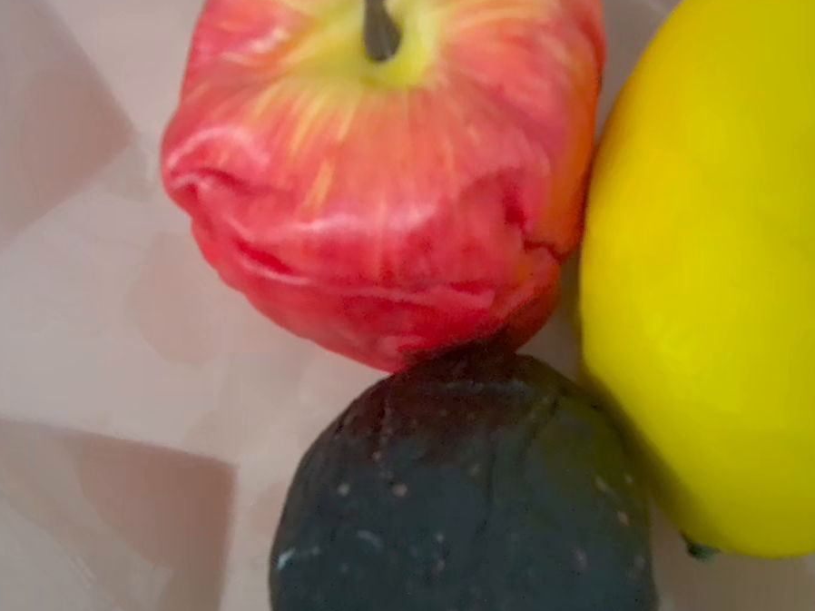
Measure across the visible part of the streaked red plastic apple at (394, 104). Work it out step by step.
Physical size ≈ 5.3 cm
Opposite edges: (192, 45), (588, 162)
Size in pixels = sqrt((588 - 192)^2 + (162 - 45)^2) = 413 px
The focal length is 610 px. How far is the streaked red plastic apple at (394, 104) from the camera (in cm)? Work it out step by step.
Depth = focal length * physical size / size in pixels = 610 * 5.3 / 413 = 7.8 cm
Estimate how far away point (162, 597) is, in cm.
11.2
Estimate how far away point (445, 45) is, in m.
0.074
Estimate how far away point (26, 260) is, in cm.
11.6
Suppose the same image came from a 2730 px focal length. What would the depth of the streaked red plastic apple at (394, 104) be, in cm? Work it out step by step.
Depth = focal length * physical size / size in pixels = 2730 * 5.3 / 413 = 35.0 cm
